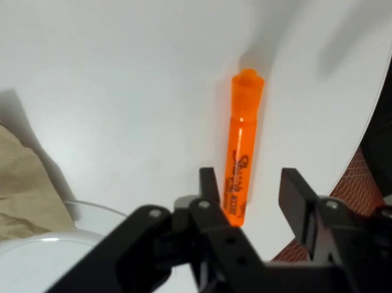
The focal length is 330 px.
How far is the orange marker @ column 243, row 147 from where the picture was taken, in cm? Around 20.2 cm.
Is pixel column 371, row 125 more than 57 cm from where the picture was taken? yes
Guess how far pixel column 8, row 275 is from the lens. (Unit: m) It's 0.269 m away.
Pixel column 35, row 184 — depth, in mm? Close to 215 mm.
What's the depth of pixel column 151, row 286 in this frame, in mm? Its depth is about 114 mm.
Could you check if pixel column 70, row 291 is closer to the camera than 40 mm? no
